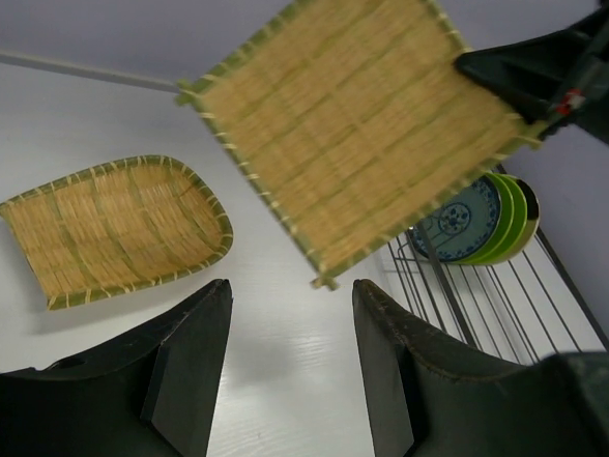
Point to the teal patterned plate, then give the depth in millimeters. [458, 221], 604 mm
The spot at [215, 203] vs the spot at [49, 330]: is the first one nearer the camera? No.
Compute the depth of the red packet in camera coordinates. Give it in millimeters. Red packet not found.
